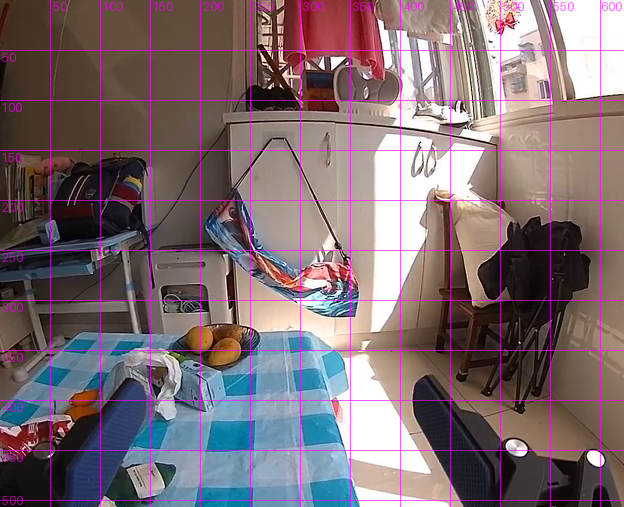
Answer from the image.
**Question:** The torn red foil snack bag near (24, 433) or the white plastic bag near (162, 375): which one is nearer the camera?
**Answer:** The torn red foil snack bag sits closer.

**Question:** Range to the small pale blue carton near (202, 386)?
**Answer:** Approximately 0.367 m.

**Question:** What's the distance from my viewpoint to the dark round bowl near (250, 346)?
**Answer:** Approximately 0.515 m.

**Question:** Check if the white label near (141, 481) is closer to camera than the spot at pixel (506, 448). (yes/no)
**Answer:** No

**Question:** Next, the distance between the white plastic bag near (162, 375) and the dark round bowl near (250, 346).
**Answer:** Roughly 0.169 m in a straight line.

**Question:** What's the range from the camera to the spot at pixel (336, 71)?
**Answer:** It's 1.417 m away.

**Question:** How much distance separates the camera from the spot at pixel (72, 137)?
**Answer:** Depth: 1.237 m.

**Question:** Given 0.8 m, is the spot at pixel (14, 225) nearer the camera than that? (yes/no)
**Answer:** No

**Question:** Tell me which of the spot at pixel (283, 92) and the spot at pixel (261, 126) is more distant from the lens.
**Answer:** I think the spot at pixel (283, 92).

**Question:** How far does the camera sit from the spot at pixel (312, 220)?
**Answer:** I'd say 1.256 m.

